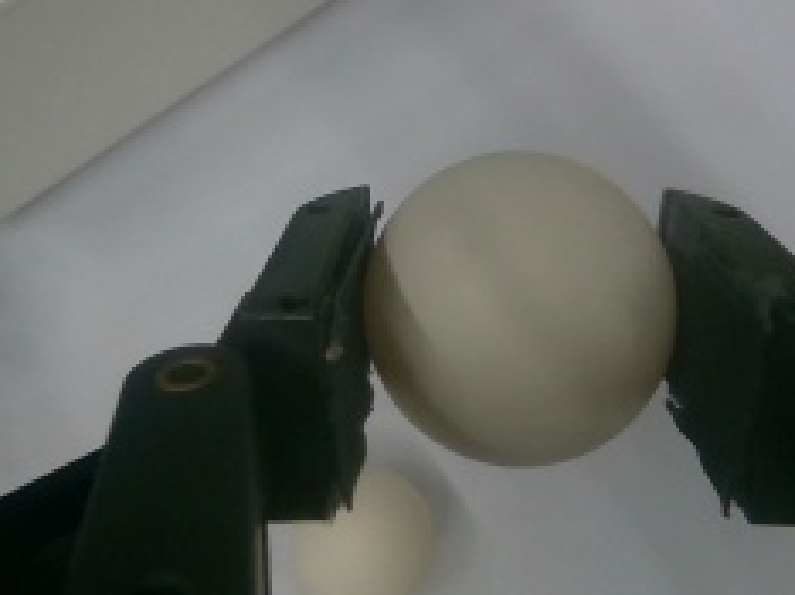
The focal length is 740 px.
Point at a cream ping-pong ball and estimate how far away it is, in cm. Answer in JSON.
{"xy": [518, 304], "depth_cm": 8.6}
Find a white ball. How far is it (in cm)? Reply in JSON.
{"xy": [365, 552], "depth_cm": 18.9}
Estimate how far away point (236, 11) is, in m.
0.234
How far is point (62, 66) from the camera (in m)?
0.201
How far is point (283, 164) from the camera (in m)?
0.259
